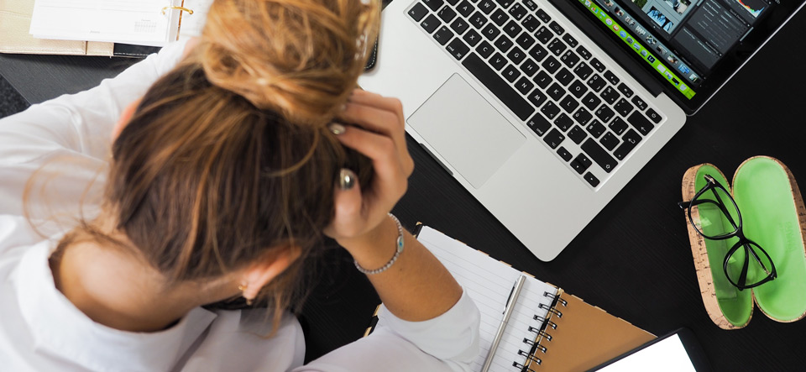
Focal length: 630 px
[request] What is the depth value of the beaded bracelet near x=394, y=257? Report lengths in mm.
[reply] approx. 568 millimetres
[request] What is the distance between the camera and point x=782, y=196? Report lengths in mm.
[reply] approx. 636 millimetres
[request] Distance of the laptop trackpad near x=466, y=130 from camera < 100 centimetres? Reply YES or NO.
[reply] YES
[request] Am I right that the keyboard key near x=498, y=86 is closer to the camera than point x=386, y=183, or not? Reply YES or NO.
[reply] NO
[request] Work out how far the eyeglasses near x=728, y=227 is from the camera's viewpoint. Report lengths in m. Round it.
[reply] approx. 0.68 metres
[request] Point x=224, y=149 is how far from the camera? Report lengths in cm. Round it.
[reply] approx. 37 centimetres
